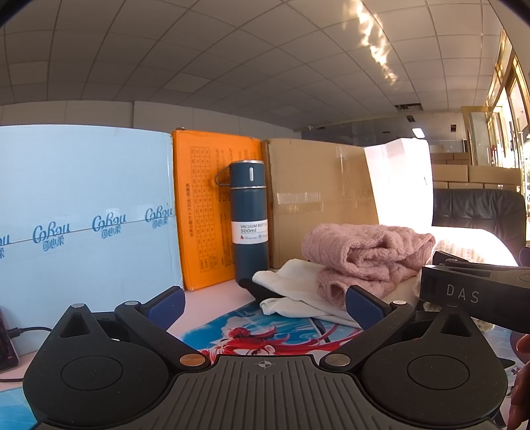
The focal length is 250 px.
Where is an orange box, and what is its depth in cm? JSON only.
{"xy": [201, 154], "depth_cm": 42.7}
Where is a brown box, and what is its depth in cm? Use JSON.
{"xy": [448, 173], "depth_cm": 159.4}
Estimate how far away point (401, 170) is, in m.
0.478
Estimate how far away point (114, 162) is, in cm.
29.3
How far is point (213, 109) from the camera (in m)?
4.298
